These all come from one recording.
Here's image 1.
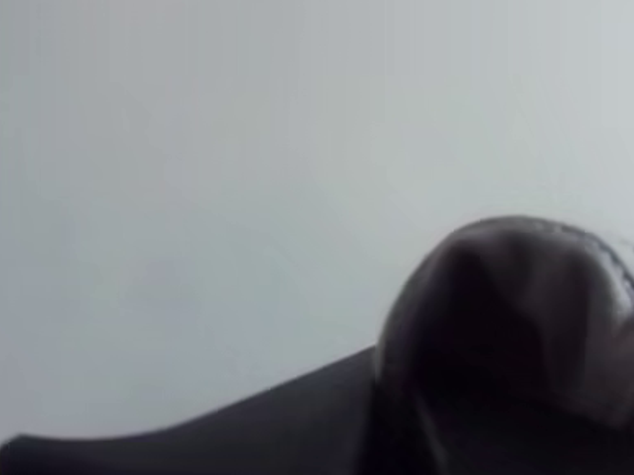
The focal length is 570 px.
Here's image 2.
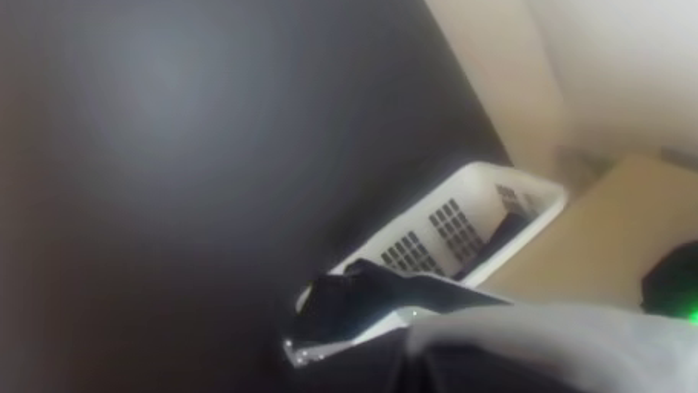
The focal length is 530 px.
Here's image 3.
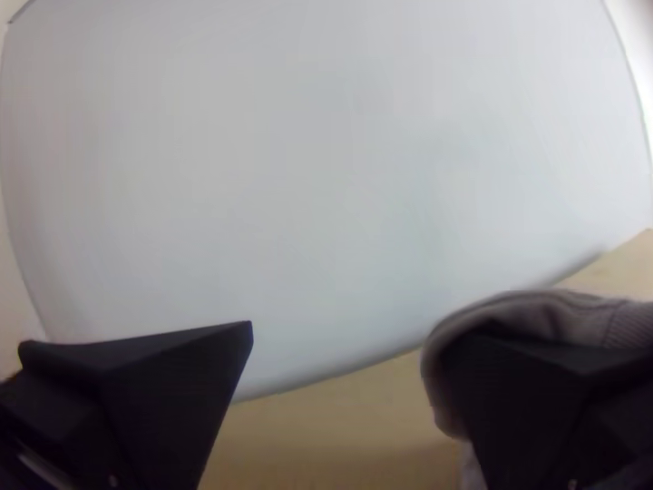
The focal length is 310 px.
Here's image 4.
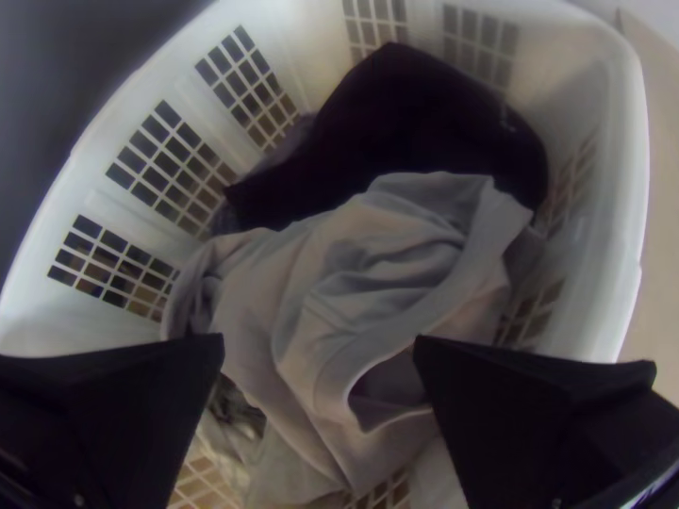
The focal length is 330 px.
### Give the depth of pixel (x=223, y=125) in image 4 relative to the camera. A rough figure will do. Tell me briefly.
It's roughly 14 in from the lens.

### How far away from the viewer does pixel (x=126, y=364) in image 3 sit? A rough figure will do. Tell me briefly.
Depth: 2 in.

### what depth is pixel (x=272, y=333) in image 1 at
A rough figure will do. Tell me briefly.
Roughly 19 in from the viewpoint.

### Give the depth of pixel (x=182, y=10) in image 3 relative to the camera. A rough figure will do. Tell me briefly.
I'd say 18 in.

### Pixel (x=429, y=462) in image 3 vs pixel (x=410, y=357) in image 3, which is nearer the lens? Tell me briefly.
Pixel (x=429, y=462) in image 3, it seems.

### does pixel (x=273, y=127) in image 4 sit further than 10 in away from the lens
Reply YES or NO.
YES.

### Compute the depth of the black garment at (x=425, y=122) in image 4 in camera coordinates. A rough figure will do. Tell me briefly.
Depth: 11 in.

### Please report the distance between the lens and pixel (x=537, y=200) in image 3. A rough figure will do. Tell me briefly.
22 in.

